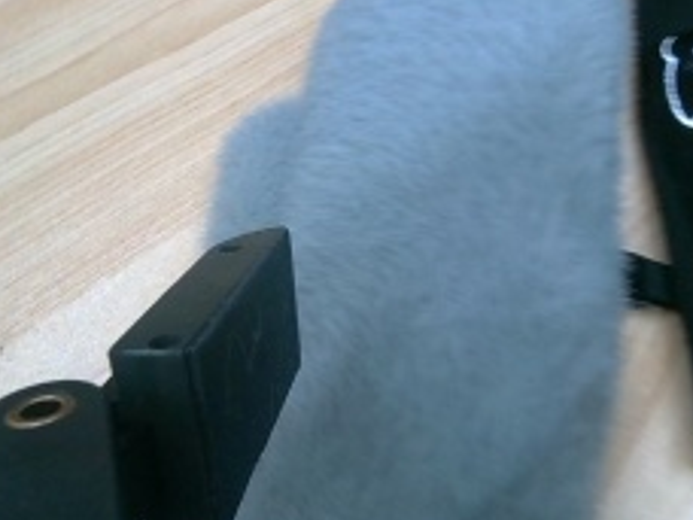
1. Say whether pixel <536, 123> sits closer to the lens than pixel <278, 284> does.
no
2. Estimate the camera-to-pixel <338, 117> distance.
Seen from the camera, pixel <338, 117> lies at a depth of 17.3 centimetres.
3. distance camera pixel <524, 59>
Relative to the camera, pixel <524, 59> sits at a depth of 17.3 centimetres.
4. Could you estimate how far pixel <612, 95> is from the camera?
Pixel <612, 95> has a depth from the camera of 16.9 centimetres.
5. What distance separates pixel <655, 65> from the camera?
From the viewpoint of this photo, pixel <655, 65> is 16.9 centimetres away.
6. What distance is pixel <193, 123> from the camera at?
The estimated depth of pixel <193, 123> from the camera is 19.0 centimetres.
